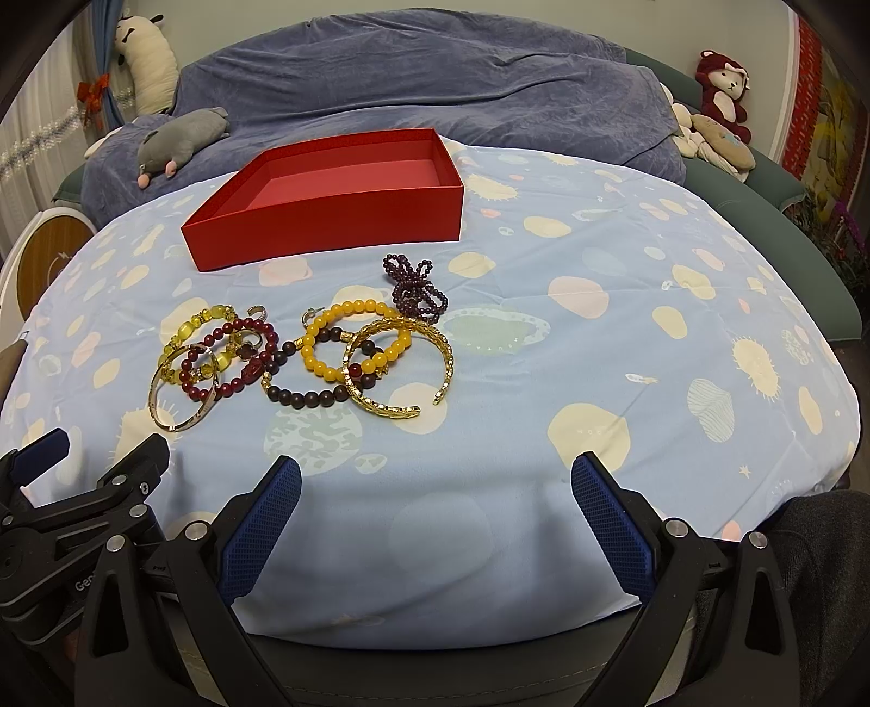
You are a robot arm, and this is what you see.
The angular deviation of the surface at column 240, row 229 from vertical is 0°.
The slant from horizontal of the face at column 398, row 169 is 2°.
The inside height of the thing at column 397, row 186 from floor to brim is 0.047m.
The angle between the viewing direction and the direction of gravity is 40°.
